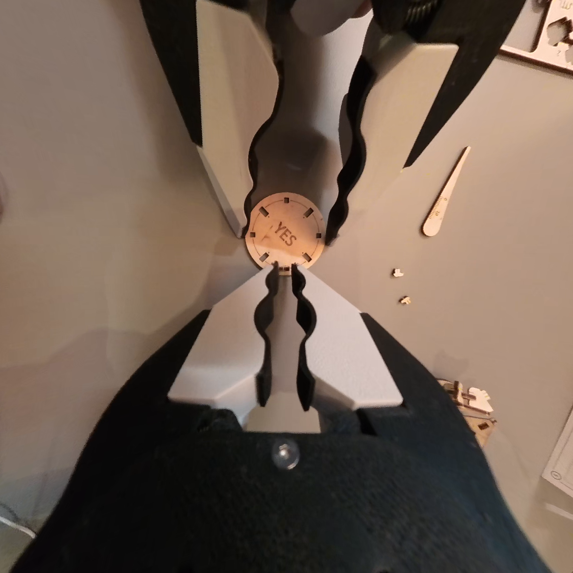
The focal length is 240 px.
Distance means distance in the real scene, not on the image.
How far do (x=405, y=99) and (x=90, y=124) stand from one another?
164 millimetres

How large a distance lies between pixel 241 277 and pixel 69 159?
0.119 metres

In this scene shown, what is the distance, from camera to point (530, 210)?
0.172 m

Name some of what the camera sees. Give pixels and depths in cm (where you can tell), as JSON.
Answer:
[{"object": "wooden parts sheet", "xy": [551, 46], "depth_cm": 14.7}, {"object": "small wooden peg", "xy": [283, 270]}, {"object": "disc", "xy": [285, 232], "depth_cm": 15.8}]

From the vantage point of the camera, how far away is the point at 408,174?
0.522ft

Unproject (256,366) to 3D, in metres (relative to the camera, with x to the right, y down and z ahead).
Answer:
(-0.009, 0.024, 0.072)

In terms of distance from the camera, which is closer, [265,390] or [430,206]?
[265,390]

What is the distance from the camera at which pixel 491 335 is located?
0.191 m

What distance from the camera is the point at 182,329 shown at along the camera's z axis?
3.37 inches

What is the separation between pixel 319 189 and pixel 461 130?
0.100 m

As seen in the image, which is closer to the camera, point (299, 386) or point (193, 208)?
point (299, 386)

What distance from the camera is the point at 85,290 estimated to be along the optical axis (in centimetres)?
15.5

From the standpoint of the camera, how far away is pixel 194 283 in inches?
6.34

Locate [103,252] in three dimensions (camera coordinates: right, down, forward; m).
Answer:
(-0.115, -0.022, 0.151)

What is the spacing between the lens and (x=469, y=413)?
0.200 m

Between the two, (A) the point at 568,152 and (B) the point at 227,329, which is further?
(A) the point at 568,152

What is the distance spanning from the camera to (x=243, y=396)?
0.223 feet

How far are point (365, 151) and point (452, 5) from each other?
0.133ft
